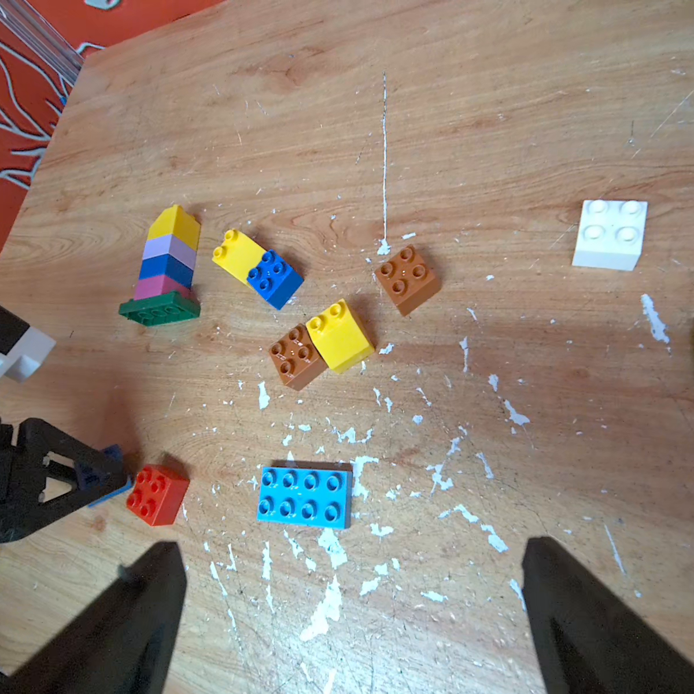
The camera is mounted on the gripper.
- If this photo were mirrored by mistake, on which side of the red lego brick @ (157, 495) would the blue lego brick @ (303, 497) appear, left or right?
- left
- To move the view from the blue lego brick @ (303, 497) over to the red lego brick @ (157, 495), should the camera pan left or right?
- left
